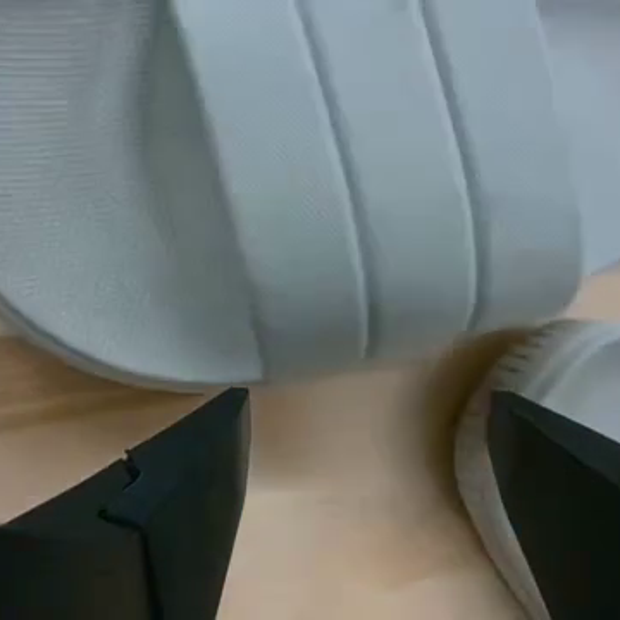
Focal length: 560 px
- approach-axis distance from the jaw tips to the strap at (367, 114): 19 mm
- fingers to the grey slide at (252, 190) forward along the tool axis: 10 mm
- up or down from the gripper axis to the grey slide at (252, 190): up
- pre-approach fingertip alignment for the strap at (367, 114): left 1 mm; up 55 mm
